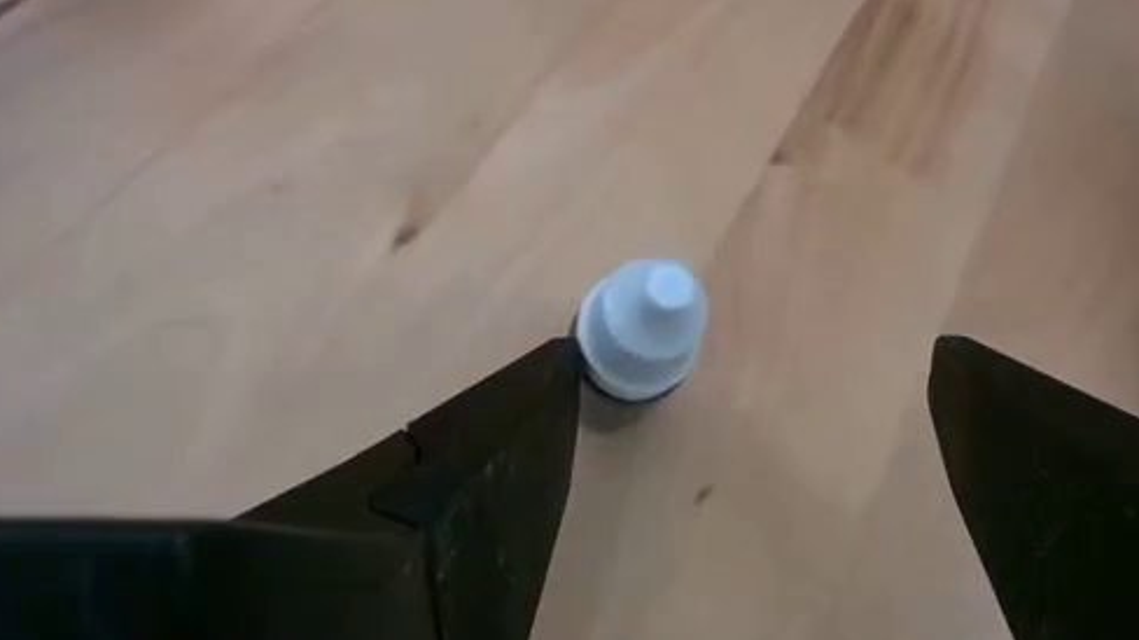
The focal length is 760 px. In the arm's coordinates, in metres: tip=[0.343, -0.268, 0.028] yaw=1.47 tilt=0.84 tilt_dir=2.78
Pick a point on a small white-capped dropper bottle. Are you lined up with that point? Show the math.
Small white-capped dropper bottle: pixel (643, 325)
Spot straight below the gripper: (679, 413)
Error right in the image ≈ -0.014 m
Error up in the image ≈ 0.004 m
Image right, in the arm's axes = (cos(yaw), sin(yaw)) = (cos(1.47), sin(1.47)) = (0.101, 0.995)
Image up, in the arm's axes = (-sin(yaw), cos(yaw)) = (-0.995, 0.101)
Move = error right × image right + error up × image up = -0.014 × (0.101, 0.995) + 0.004 × (-0.995, 0.101) = (-0.005, -0.014) m
Target = tip + move = (0.343, -0.268) + (-0.005, -0.014) = (0.338, -0.282) m
Length of the move = √((-0.005)² + (-0.014)²) = 0.015 m
Lined up (within 0.02 m)? 0.015 < 0.02, so yes
